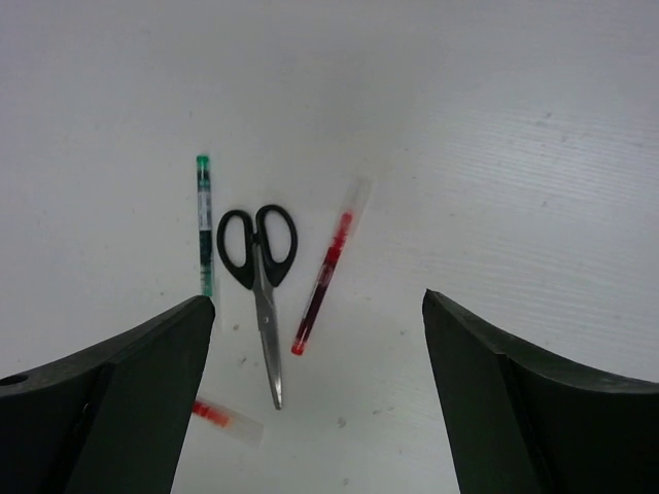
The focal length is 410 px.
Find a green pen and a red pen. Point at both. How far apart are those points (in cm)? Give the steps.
Green pen: at (202, 160), depth: about 31.9 cm
Red pen: at (355, 201), depth: about 29.8 cm
Gap in the image plane: about 12.4 cm
Depth gap = 31.9 - 29.8 = 2.1 cm
Total distance = sqrt(gap in the image plane^2 + depth gap^2) = sqrt(12.4^2 + 2.1^2) = 12.6 cm
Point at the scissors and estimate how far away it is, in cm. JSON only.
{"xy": [262, 273], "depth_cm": 31.2}
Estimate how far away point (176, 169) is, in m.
0.329
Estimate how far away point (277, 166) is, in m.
0.310
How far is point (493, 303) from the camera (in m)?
0.279
